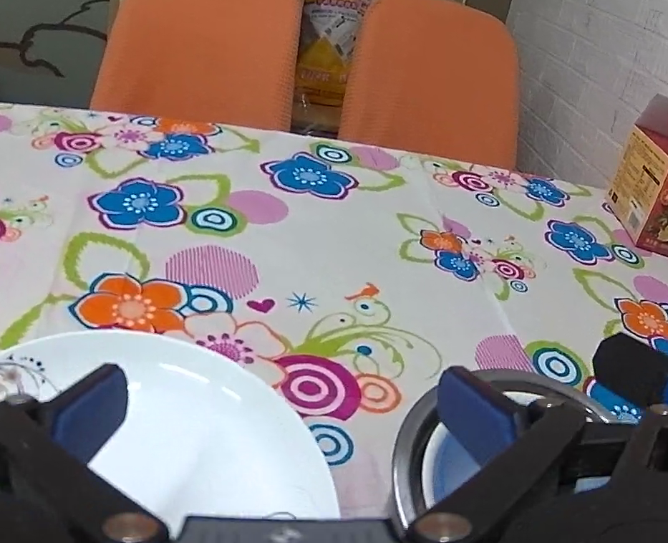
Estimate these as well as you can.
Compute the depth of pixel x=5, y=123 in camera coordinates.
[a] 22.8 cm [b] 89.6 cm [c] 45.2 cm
c
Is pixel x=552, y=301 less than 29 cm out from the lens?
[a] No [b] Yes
a
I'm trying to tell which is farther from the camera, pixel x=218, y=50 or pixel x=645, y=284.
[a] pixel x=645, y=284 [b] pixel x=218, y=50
b
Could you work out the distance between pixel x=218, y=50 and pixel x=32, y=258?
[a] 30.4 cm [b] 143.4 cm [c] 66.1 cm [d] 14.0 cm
c
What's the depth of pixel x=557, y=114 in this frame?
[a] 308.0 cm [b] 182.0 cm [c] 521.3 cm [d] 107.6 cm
d
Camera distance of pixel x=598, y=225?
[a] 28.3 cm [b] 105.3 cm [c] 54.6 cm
c
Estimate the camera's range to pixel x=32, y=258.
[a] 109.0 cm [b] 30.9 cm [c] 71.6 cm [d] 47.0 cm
b
